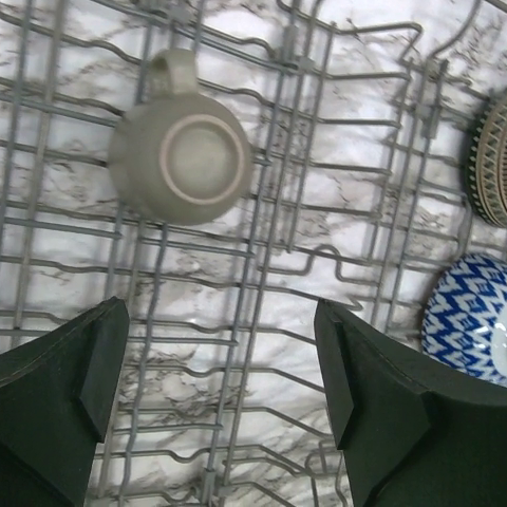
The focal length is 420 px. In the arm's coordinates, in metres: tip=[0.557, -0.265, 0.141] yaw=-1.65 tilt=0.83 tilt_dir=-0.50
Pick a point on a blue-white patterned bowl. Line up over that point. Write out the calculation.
Blue-white patterned bowl: pixel (490, 327)
Where the gripper would land: (154, 268)
Gap right in the image ~ 0.236 m
Gap up in the image ~ -0.053 m
Image right, in the arm's axes = (cos(yaw), sin(yaw)) = (cos(-1.65), sin(-1.65)) = (-0.079, -0.997)
Image up, in the arm's axes = (-sin(yaw), cos(yaw)) = (0.997, -0.079)
Move = gap right * image right + gap up * image up = 0.236 * (-0.079, -0.997) + (-0.053) * (0.997, -0.079) = (-0.071, -0.231) m
Goal = tip + move = (0.557, -0.265) + (-0.071, -0.231) = (0.486, -0.496) m
Length of the move = sqrt((-0.071)**2 + (-0.231)**2) = 0.242 m
Lined up to begin with (within 0.02 m)? 0.242 >= 0.02, so no
